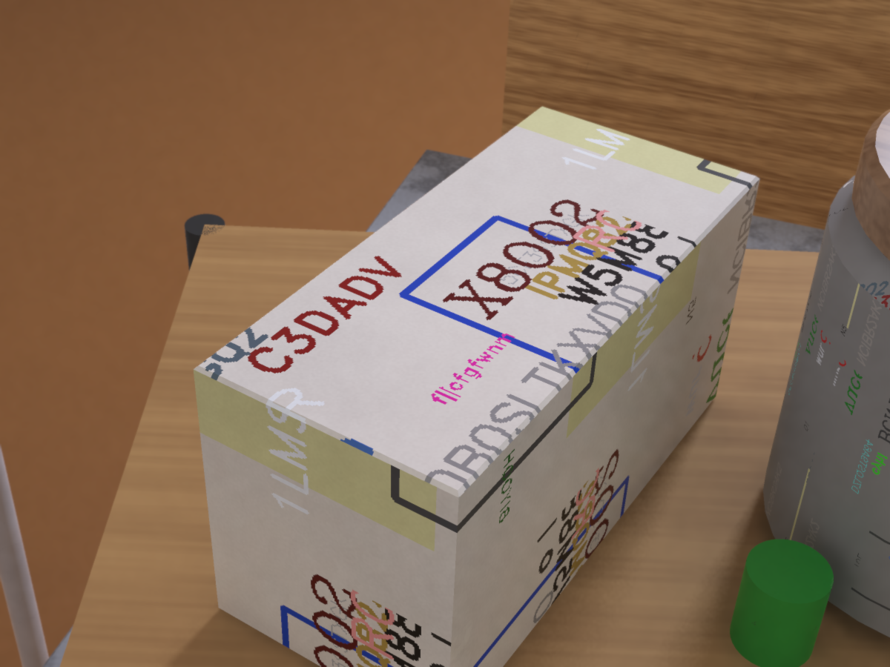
In the depth comparison of the box at (470, 397) and the spot at pixel (809, 435), the closer one is the box at (470, 397).
The depth at the spot at pixel (770, 470) is thirty-three centimetres.
Looking through the camera, the cylinder at (780, 603) is about twenty-nine centimetres away.
By my estimate, the spot at pixel (731, 207) is thirty-two centimetres from the camera.
Of the pair the spot at pixel (636, 299) and the spot at pixel (107, 293), the one farther out is the spot at pixel (107, 293).
The camera is separated from the spot at pixel (434, 398) by twenty-six centimetres.
